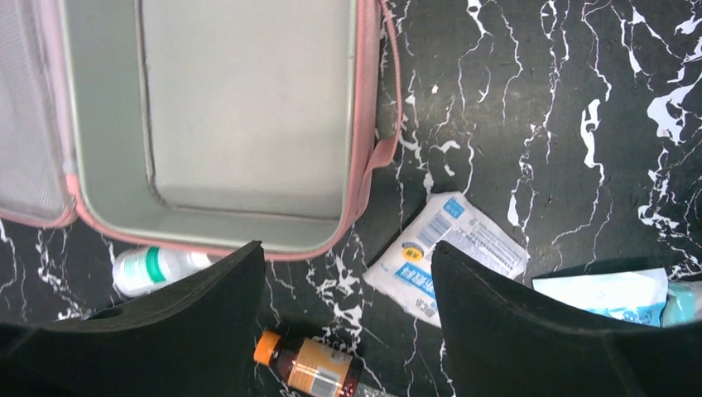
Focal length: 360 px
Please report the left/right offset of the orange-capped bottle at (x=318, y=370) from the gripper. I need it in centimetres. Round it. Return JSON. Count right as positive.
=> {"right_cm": -2}
